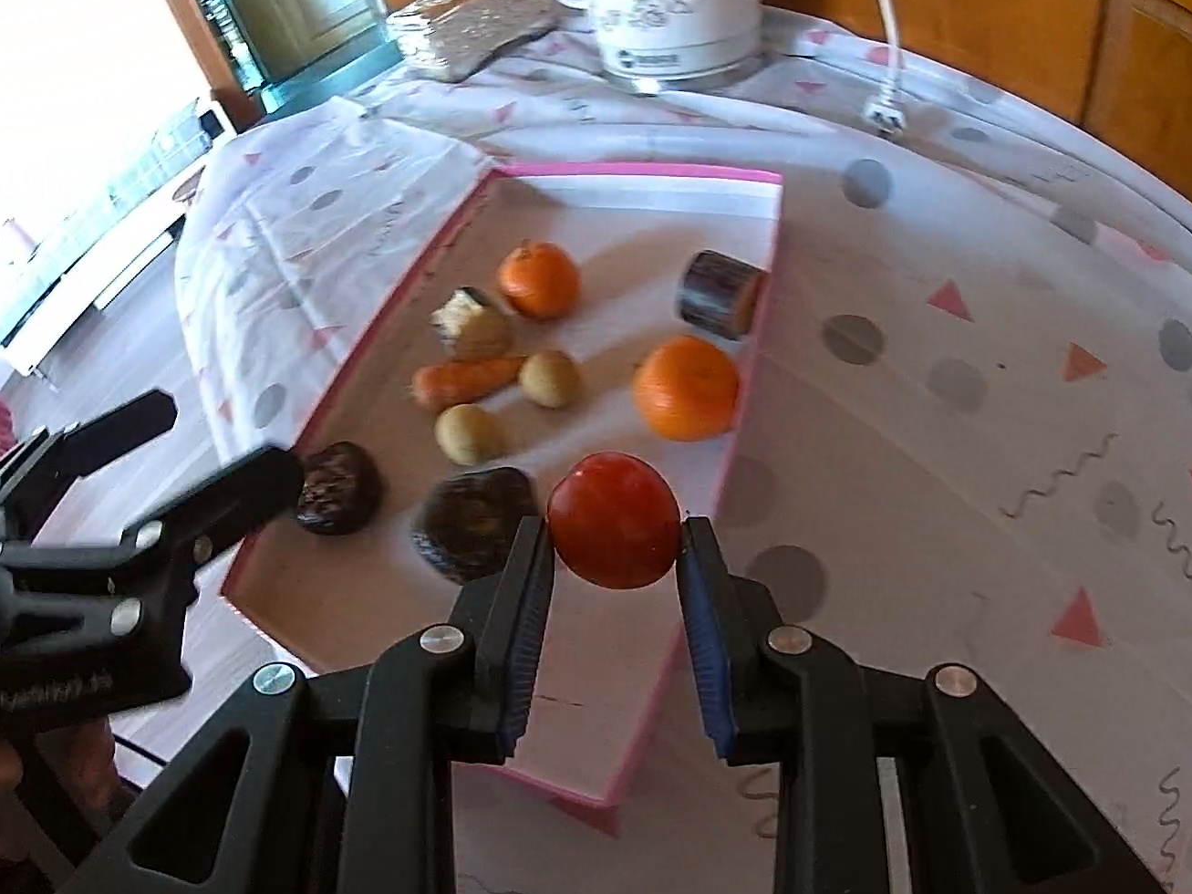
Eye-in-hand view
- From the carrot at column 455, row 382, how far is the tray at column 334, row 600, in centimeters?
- Roughly 11.5 cm.
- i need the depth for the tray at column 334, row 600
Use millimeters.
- The tray at column 334, row 600 sits about 213 mm away.
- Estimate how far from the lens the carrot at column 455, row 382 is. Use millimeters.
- Around 251 mm.
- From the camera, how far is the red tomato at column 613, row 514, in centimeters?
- Its depth is about 11.2 cm.
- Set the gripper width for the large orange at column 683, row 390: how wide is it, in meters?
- About 0.040 m, judging by the image.
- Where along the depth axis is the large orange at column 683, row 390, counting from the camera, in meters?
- 0.206 m.
